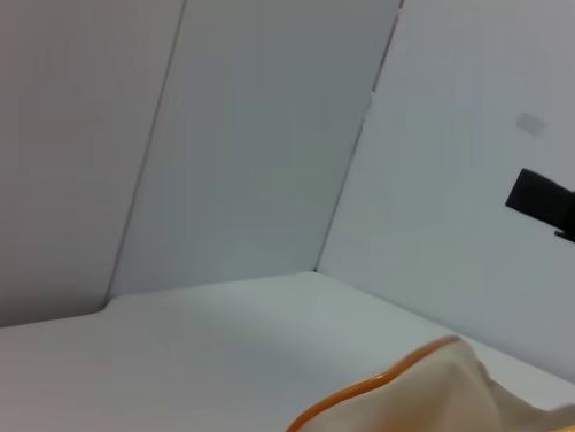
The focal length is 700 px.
<question>Check whether the distance from the camera to the spot at pixel (x=572, y=367) is below 100 centimetres. Write 1 for yes and 0 for no.</question>
<answer>1</answer>
<question>For this image, determine the depth of the spot at pixel (x=187, y=424).</question>
<answer>42 centimetres</answer>
<question>Farther one, the spot at pixel (x=420, y=333) or the spot at pixel (x=225, y=13)?</question>
<answer>the spot at pixel (x=420, y=333)</answer>
<question>Camera distance of the spot at pixel (x=264, y=359)?</question>
<answer>57 centimetres</answer>
